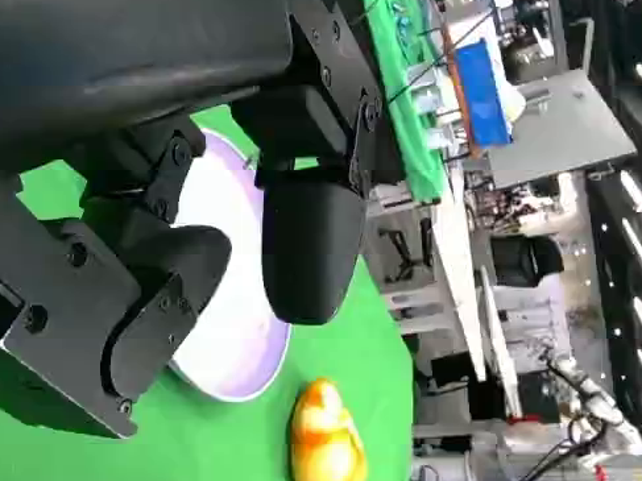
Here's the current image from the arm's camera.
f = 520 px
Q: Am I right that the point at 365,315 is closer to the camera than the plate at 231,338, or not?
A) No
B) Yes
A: A) No
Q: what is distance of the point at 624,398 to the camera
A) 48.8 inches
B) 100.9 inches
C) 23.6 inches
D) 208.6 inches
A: D) 208.6 inches
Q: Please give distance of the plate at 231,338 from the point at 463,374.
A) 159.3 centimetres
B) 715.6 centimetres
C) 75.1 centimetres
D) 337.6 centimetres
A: D) 337.6 centimetres
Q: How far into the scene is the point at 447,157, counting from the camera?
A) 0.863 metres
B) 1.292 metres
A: B) 1.292 metres
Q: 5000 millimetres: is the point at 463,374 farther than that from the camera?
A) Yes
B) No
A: B) No
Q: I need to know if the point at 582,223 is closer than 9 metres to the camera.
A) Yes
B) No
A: A) Yes
